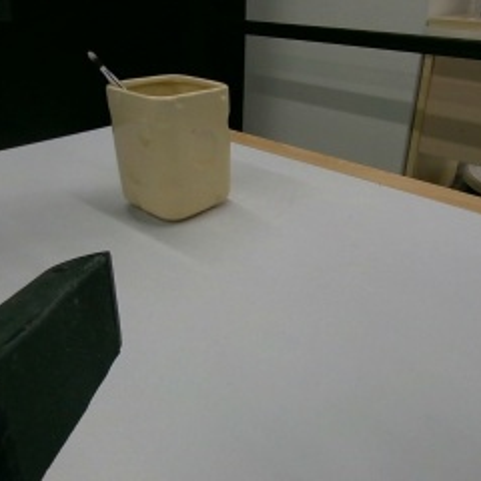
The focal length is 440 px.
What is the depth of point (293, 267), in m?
0.33
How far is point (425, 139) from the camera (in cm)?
151.8
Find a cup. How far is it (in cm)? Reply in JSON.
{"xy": [169, 145], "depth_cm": 34.5}
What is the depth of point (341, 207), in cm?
42.5
